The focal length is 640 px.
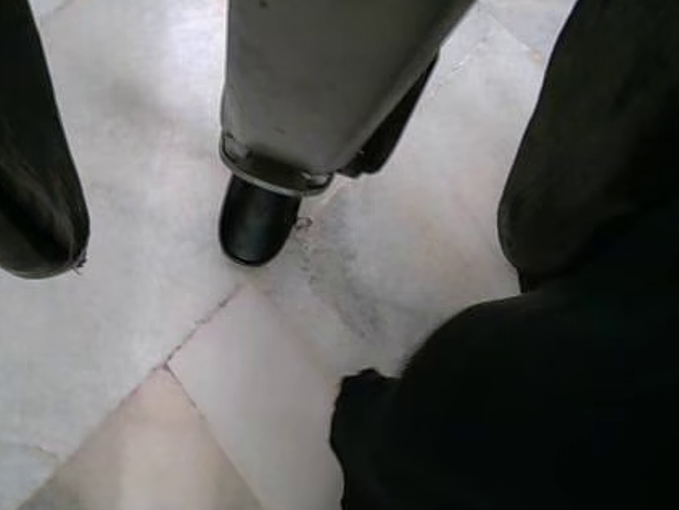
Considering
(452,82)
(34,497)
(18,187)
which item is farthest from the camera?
(452,82)

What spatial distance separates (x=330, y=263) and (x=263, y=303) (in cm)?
7.6

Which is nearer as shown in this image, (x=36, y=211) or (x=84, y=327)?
(x=36, y=211)

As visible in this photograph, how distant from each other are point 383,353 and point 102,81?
0.38m

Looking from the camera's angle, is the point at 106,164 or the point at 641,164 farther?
the point at 106,164

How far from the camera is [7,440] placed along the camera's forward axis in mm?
542

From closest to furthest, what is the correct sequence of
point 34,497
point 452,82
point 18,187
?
point 18,187 < point 34,497 < point 452,82

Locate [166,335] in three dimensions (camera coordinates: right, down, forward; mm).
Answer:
(-162, 76, 580)

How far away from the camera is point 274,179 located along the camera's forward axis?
359 mm

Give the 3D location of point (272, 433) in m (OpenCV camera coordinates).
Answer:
(-0.062, 0.166, 0.575)

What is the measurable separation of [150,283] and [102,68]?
224 mm

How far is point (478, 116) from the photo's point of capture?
0.67 meters

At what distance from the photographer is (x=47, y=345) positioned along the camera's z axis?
22.27 inches

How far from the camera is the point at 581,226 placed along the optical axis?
0.09 m

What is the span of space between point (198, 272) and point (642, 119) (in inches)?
21.58

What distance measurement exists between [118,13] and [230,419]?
41.5cm

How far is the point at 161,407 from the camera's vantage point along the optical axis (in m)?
0.57

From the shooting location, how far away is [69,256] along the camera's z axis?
3.59 inches

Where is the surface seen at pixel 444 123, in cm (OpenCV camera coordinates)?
(10.5, -13.2, 66.3)

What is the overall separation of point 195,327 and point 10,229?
0.52m

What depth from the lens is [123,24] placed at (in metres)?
0.63

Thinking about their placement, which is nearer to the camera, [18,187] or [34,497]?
[18,187]

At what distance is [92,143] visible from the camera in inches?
23.91
